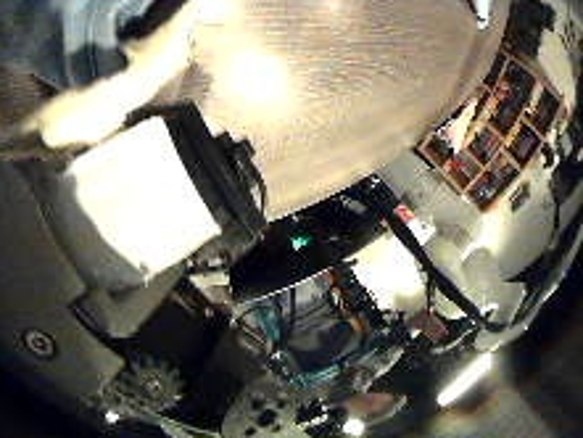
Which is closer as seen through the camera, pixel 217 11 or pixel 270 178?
pixel 217 11

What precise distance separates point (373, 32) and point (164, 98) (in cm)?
10.9

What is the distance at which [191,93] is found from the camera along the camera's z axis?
58 mm

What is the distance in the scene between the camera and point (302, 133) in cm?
11.4

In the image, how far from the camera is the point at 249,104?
0.076 metres

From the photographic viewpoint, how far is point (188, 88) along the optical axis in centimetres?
5.5

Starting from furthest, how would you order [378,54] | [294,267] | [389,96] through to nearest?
[294,267] → [389,96] → [378,54]

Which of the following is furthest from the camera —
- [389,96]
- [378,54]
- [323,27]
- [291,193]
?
[291,193]

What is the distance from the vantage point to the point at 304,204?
0.231 metres

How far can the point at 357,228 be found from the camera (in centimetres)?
52.5

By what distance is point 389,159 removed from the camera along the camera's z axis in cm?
27.1

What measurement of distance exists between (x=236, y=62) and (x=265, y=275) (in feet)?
1.505

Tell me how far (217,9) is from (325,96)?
0.246 ft

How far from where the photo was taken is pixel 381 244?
3.410 meters

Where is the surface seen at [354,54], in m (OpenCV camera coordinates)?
(0.038, -0.077, 0.078)

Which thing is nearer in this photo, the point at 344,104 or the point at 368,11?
the point at 368,11

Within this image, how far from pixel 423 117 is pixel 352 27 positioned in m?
0.219

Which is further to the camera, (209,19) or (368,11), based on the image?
(368,11)

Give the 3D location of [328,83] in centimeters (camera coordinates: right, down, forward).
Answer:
(2.2, -6.6, 8.7)

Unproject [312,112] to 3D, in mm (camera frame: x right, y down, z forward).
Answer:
(14, -57, 102)

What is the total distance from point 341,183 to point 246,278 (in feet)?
1.085

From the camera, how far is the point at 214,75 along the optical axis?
5.6 centimetres
